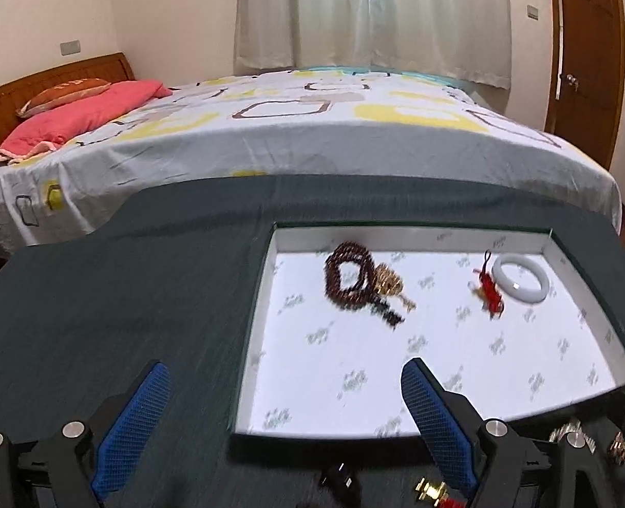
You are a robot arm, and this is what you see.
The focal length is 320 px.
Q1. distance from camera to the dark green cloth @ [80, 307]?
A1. 265 mm or so.

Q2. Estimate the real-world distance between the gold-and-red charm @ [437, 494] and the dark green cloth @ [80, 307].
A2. They're about 355 mm apart.

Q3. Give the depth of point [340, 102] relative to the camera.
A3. Approximately 699 mm.

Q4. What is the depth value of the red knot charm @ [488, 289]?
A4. It's roughly 257 mm from the lens.

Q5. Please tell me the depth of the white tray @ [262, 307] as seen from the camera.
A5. Looks like 244 mm.

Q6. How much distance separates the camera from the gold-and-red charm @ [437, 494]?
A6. About 133 mm from the camera.

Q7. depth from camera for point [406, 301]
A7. The camera is 266 mm from point [406, 301].

